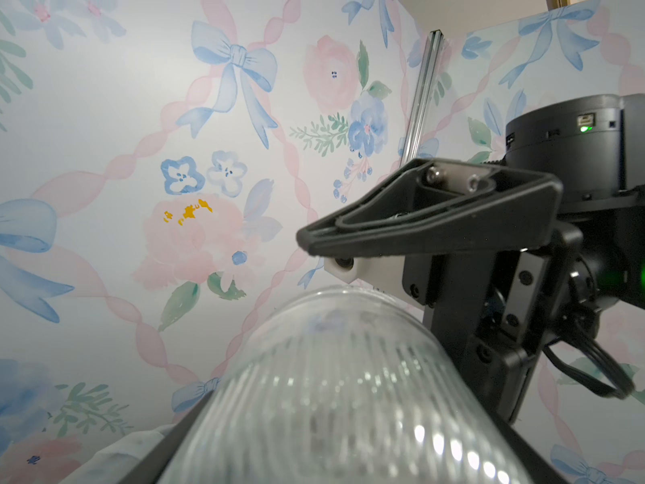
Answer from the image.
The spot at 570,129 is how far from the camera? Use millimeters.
128 mm
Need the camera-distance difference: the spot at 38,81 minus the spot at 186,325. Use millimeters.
-169 mm
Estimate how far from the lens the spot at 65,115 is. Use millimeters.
357 mm
